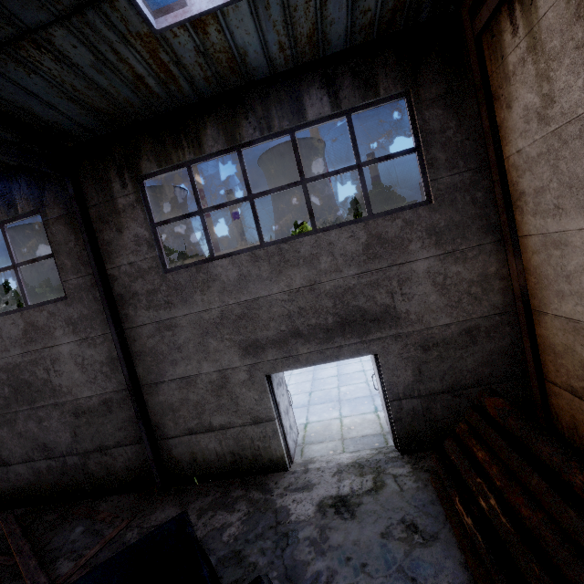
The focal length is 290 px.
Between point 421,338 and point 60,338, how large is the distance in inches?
312

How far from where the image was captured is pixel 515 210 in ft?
16.7

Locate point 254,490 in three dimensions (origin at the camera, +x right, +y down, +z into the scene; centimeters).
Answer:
(-79, 412, 605)

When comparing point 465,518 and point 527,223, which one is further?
point 527,223

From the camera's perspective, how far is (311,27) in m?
4.75

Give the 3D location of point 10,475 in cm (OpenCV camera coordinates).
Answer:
(-710, 464, 736)

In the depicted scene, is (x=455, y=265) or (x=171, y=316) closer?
(x=455, y=265)

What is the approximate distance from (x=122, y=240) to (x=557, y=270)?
794 centimetres

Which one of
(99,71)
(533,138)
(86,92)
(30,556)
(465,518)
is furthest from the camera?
(30,556)

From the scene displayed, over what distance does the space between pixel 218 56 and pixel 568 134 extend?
527 centimetres

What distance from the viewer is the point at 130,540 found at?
5.55 meters

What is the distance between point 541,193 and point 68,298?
9.23 m

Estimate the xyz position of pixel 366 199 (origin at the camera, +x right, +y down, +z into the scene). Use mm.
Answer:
(1431, -1782, 5617)

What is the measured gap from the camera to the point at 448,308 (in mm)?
5586

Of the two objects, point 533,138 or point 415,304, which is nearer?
point 533,138

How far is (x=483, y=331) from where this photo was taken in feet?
18.2

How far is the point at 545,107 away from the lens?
399 cm

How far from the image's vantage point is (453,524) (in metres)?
4.07

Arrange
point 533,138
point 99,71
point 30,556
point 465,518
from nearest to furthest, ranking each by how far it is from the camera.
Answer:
point 465,518
point 533,138
point 99,71
point 30,556

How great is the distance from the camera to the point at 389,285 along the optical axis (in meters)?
5.68

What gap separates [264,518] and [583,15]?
833cm

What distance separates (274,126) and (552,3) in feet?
13.4

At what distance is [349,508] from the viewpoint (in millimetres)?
5055
